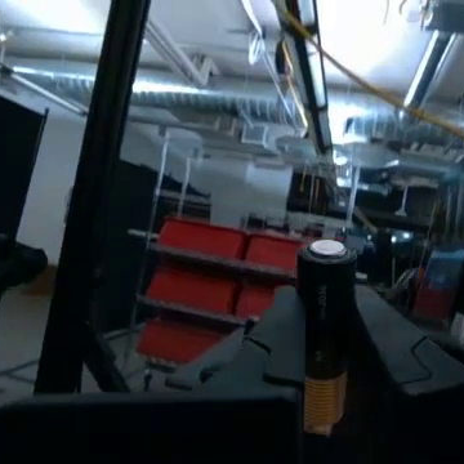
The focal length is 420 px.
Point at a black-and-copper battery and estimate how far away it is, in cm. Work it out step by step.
Position in the image: (328, 259)
Opposite edges: (322, 433), (327, 240)
Size in the image = √((327 − 322)² + (433 − 240)²) = 193 px
Actual size ≈ 4.6 cm
Depth = focal length × actual size / size in the image = 420 × 4.6 / 193 = 10.0 cm
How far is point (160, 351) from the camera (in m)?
2.489
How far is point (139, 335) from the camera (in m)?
2.556
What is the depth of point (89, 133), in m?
0.477
